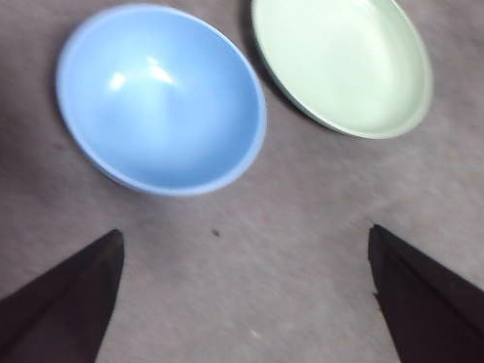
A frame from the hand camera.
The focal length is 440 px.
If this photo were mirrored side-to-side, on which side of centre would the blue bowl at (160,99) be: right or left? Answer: Right.
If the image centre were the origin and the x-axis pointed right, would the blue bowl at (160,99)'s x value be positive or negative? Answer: Negative.
